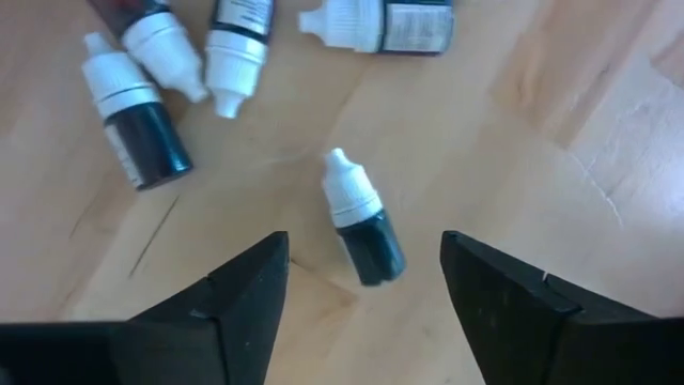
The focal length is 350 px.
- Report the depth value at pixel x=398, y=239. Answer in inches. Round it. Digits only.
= 5
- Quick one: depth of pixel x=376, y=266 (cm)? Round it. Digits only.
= 12
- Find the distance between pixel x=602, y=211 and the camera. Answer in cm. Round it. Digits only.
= 15
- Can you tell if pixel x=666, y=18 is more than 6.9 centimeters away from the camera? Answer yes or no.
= yes
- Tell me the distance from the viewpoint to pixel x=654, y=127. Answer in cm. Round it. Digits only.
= 15
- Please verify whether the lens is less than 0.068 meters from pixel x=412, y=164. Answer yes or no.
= no
